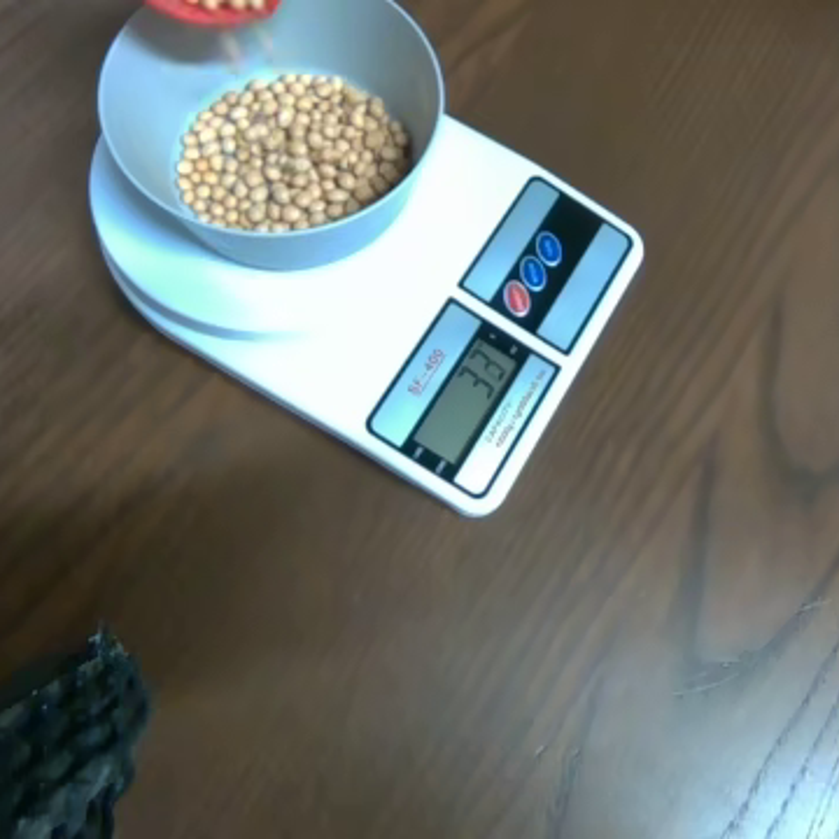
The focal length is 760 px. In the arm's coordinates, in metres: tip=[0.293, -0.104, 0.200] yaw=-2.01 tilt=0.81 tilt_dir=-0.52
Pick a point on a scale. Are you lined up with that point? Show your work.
Scale: at (416, 341)
Spot straight below the gripper: (452, 695)
Offset right in the picture ≈ -0.019 m
Offset up in the picture ≈ 0.137 m
Picture right, in the arm's axes = (cos(yaw), sin(yaw)) = (cos(-2.01), sin(-2.01)) = (-0.425, -0.905)
Picture up, in the arm's axes = (-sin(yaw), cos(yaw)) = (0.905, -0.425)
Move = offset right × picture right + offset up × picture up = -0.019 × (-0.425, -0.905) + 0.137 × (0.905, -0.425) = (0.132, -0.041) m
Goal = tip + move = (0.293, -0.104) + (0.132, -0.041) = (0.425, -0.145) m
Distance to move = √(0.132² + (-0.041)²) = 0.138 m
Lined up (within 0.02 m)? 0.138 ≥ 0.02, so no
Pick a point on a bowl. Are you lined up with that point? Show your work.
Bowl: at (353, 38)
Spot straight below the gripper: (452, 695)
Offset right in the picture ≈ -0.050 m
Offset up in the picture ≈ 0.252 m
Picture right, in the arm's axes = (cos(yaw), sin(yaw)) = (cos(-2.01), sin(-2.01)) = (-0.425, -0.905)
Picture up, in the arm's axes = (-sin(yaw), cos(yaw)) = (0.905, -0.425)
Move = offset right × picture right + offset up × picture up = -0.050 × (-0.425, -0.905) + 0.252 × (0.905, -0.425) = (0.249, -0.062) m
Goal = tip + move = (0.293, -0.104) + (0.249, -0.062) = (0.542, -0.166) m
Distance to move = √(0.249² + (-0.062)²) = 0.257 m
Lined up (within 0.02 m)? 0.257 ≥ 0.02, so no
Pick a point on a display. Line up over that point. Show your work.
Display: at (474, 392)
Spot straight below the gripper: (452, 695)
Offset right in the picture ≈ 0.006 m
Offset up in the picture ≈ 0.117 m
Picture right, in the arm's axes = (cos(yaw), sin(yaw)) = (cos(-2.01), sin(-2.01)) = (-0.425, -0.905)
Picture up, in the arm's axes = (-sin(yaw), cos(yaw)) = (0.905, -0.425)
Move = offset right × picture right + offset up × picture up = 0.006 × (-0.425, -0.905) + 0.117 × (0.905, -0.425) = (0.103, -0.055) m
Goal = tip + move = (0.293, -0.104) + (0.103, -0.055) = (0.396, -0.159) m
Distance to move = √(0.103² + (-0.055)²) = 0.117 m
Lined up before the move (within 0.02 m)? 0.117 ≥ 0.02, so no
